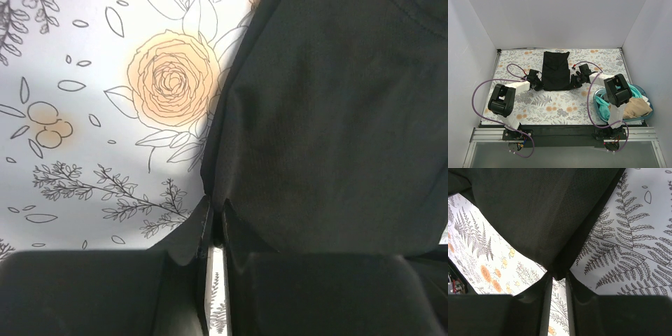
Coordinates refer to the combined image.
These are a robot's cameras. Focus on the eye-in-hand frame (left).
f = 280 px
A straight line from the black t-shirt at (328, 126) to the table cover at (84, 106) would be 5.2 inches long.
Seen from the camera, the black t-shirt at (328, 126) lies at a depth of 6.5 inches.
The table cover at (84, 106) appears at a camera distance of 4.1 inches.
